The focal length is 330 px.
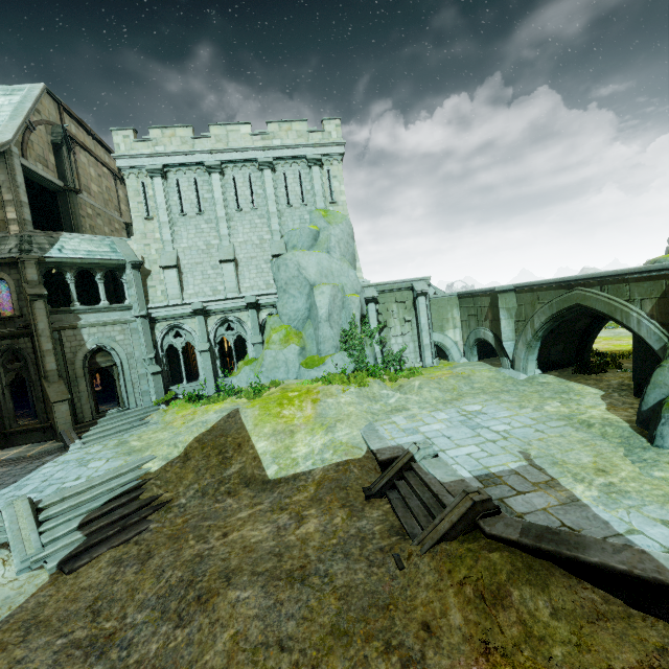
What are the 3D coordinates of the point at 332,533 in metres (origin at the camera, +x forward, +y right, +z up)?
(8.78, -0.04, -5.23)

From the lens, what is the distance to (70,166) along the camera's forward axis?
21.5 meters

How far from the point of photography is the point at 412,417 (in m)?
14.1

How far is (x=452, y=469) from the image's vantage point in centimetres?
941

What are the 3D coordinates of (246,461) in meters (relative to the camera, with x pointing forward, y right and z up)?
(12.77, -3.37, -4.85)

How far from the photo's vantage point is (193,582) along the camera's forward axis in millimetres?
7832

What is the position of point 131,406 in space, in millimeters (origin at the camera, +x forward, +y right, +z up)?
(19469, -11833, -4168)

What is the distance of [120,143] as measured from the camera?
65.3 ft

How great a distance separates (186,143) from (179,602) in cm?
2261

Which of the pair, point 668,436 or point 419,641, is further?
point 668,436

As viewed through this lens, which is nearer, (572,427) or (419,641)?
(419,641)

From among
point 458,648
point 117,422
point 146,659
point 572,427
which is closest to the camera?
point 458,648

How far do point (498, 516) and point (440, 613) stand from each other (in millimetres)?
2283

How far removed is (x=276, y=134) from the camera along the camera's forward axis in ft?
69.6

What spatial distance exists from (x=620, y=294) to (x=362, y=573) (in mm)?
12927

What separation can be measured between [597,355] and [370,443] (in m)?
16.0

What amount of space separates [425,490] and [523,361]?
11.9 m

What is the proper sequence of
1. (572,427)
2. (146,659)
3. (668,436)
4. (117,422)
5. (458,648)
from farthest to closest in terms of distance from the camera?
(117,422) > (572,427) > (668,436) > (146,659) > (458,648)

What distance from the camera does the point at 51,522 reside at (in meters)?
9.99

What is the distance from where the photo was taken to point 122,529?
1007cm

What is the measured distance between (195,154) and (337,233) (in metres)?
9.88

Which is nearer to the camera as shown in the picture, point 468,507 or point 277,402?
point 468,507

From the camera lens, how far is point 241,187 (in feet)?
69.7
